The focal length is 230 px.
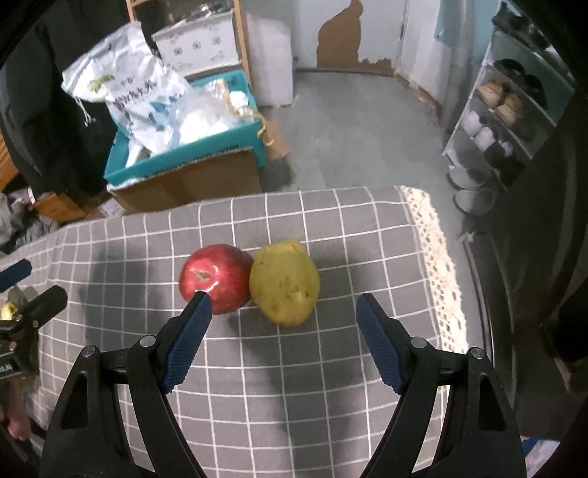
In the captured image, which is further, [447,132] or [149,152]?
[447,132]

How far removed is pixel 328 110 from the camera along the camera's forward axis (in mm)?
951

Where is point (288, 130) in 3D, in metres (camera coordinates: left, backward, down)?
(-0.016, -0.888, -0.458)

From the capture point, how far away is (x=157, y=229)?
0.835 feet

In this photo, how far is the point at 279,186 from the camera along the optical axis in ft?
2.461

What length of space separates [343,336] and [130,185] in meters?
0.474

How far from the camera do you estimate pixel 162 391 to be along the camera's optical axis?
0.049 m

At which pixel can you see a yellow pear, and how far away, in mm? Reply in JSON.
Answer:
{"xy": [285, 281], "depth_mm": 177}

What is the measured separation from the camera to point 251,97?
41.1cm

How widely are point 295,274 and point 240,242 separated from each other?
0.095 meters

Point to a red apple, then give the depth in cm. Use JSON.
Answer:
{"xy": [215, 278], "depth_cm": 18.6}

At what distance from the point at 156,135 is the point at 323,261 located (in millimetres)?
434

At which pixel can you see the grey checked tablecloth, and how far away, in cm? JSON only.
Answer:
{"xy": [294, 386], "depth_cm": 19.0}

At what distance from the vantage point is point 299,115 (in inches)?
36.88

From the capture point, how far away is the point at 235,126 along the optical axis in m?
0.378

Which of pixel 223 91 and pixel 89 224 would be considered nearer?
pixel 89 224

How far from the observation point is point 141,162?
35.7 cm

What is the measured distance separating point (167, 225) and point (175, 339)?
0.217 metres

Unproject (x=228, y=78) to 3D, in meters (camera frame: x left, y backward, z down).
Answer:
(0.149, -0.479, -0.423)

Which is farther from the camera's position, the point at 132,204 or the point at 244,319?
the point at 132,204
